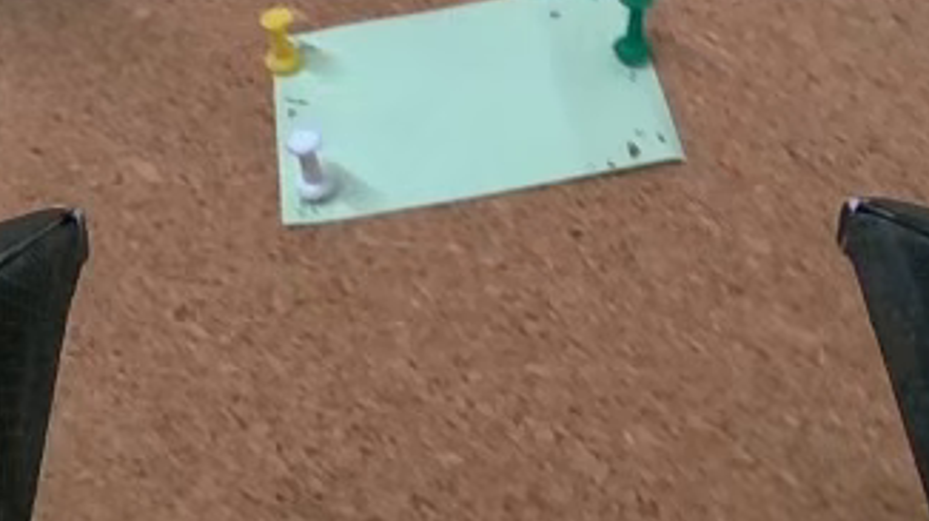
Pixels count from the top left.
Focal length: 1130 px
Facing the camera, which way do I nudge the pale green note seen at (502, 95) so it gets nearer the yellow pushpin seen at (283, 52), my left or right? right
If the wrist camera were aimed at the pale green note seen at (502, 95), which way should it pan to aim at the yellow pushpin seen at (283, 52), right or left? left
